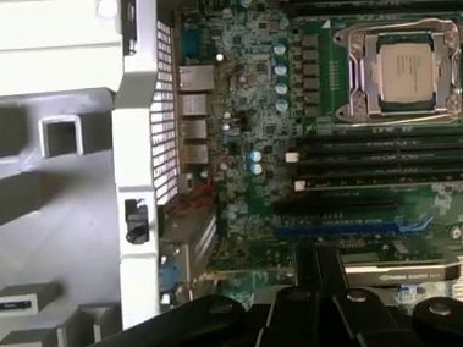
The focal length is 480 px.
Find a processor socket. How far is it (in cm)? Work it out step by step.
Pixel: (404, 64)
Endpoints: (349, 74), (460, 70)
Size in the image = √((460 - 349)² + (74 - 70)²) = 111 px
Real size ≈ 8.2 cm
Distance from the camera = focal length × real size / size in the image = 480 × 8.2 / 111 = 35.5 cm
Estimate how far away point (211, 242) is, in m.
0.322
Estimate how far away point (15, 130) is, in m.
0.368
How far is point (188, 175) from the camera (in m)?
0.335
